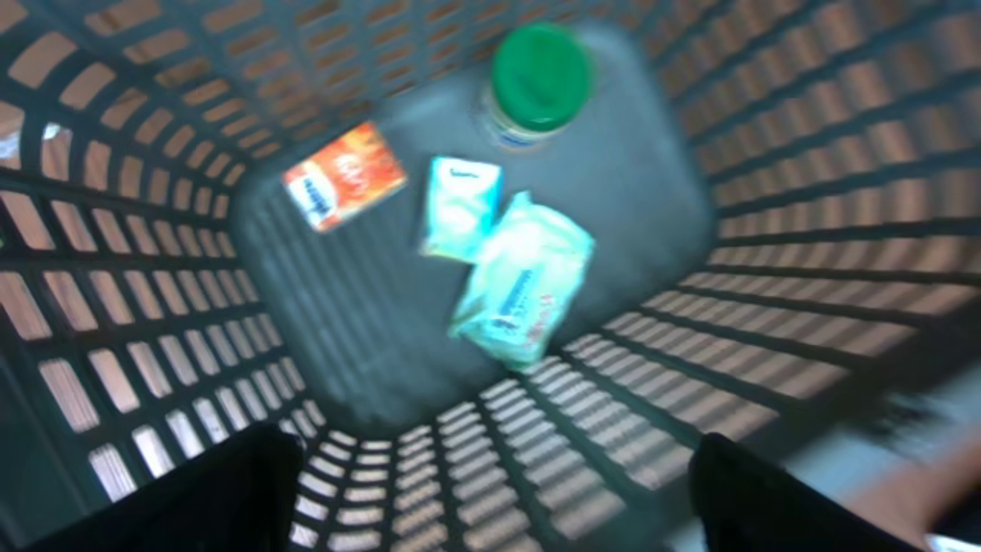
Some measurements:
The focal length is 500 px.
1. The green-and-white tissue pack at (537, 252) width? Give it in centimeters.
Looks like 7.8 centimeters.
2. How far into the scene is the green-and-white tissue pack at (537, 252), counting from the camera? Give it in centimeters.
I'd estimate 38.0 centimeters.
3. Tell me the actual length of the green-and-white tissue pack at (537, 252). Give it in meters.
It comes to about 0.120 meters.
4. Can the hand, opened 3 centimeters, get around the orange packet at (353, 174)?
no
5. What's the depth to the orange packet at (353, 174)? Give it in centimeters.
Depth: 35.9 centimeters.
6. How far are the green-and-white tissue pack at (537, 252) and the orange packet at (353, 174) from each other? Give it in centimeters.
Looks like 14.7 centimeters.
